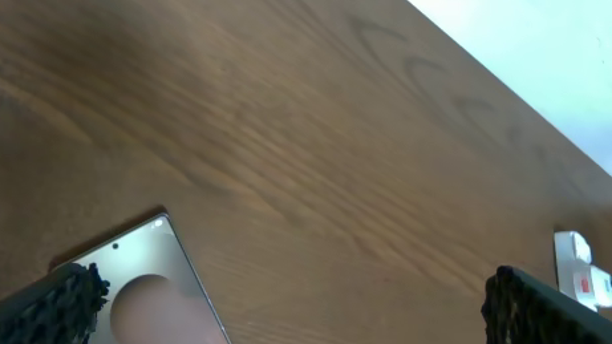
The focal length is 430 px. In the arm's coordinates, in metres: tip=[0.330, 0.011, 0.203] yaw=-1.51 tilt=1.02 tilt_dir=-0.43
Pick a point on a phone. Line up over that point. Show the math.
Phone: at (159, 336)
Spot straight below the gripper: (71, 304)
Offset right in the image ≈ 0.053 m
Offset up in the image ≈ -0.018 m
Image right, in the arm's axes = (cos(yaw), sin(yaw)) = (cos(-1.51), sin(-1.51)) = (0.061, -0.998)
Image up, in the arm's axes = (-sin(yaw), cos(yaw)) = (0.998, 0.061)
Move = offset right · image right + offset up · image up = 0.053 · (0.061, -0.998) + (-0.018) · (0.998, 0.061) = (-0.015, -0.054) m
Target = tip + move = (0.330, 0.011) + (-0.015, -0.054) = (0.315, -0.043) m
Length of the move = √((-0.015)² + (-0.054)²) = 0.056 m
Lined up already (within 0.02 m)? 0.056 ≥ 0.02, so no
